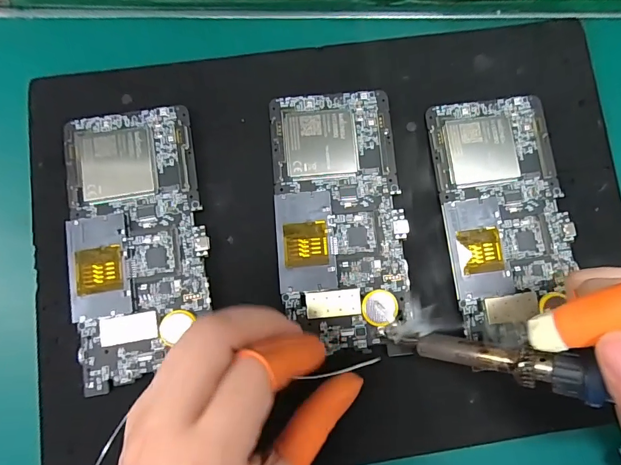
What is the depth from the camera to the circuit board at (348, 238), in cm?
22.7
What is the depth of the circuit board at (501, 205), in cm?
23.0
